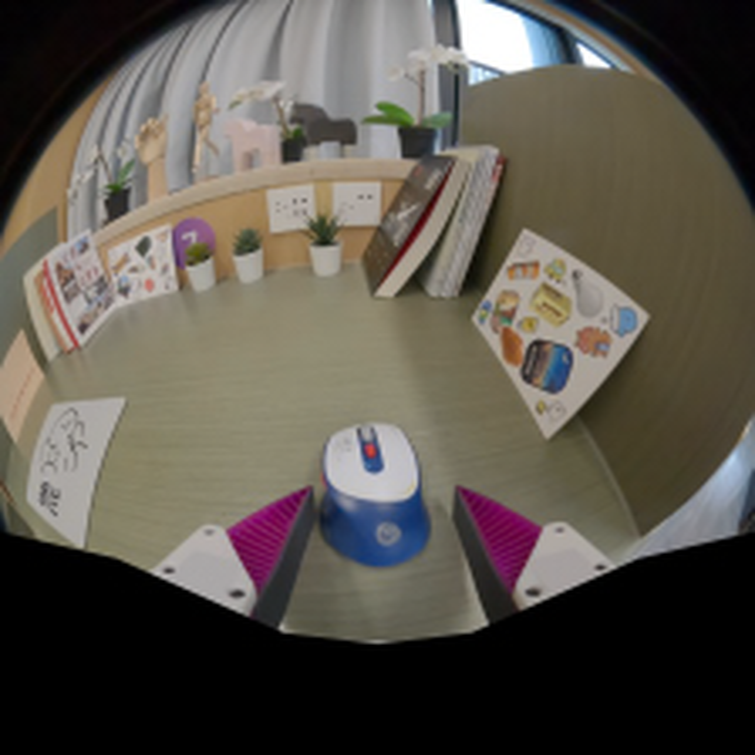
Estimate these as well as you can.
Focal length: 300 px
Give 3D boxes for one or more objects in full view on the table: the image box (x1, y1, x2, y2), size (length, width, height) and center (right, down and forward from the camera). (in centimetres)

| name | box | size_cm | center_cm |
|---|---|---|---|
| blue and white mouse | [320, 421, 431, 566] | [9.5, 6.4, 4.2] | [-0.5, 7.7, 18.3] |

